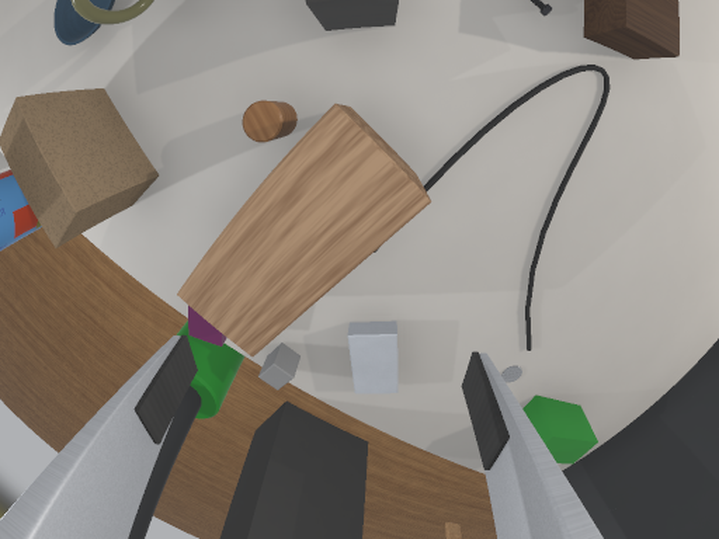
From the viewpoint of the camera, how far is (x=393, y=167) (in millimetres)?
145

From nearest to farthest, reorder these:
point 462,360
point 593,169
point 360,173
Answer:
point 360,173 → point 593,169 → point 462,360

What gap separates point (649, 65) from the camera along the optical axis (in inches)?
6.24

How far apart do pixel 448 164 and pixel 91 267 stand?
1.50 metres

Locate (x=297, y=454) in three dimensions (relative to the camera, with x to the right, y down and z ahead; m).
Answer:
(-0.245, 0.723, 1.159)

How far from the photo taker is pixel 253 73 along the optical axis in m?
0.19

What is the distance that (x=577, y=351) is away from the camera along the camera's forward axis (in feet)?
0.93

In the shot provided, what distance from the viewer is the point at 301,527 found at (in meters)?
0.91

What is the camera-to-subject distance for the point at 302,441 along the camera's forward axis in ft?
4.01

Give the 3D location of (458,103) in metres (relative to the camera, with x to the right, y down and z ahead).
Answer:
(0.065, -0.110, 0.196)

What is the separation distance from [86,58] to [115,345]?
1.58 meters

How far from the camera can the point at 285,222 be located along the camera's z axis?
0.525 feet

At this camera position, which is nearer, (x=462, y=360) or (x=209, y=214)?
(x=209, y=214)

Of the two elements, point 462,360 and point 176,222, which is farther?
point 462,360

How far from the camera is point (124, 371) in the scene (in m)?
1.39

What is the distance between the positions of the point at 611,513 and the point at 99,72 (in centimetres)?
75.8

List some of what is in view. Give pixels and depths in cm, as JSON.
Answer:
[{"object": "cylinder", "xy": [268, 121], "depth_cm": 17.4}, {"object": "block", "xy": [304, 230], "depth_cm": 16.1}, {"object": "cube", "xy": [634, 28], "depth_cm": 11.4}, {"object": "box", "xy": [73, 160], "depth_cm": 15.2}, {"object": "coin", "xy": [511, 374], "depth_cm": 29.5}]

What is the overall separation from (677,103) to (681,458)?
16.47 inches
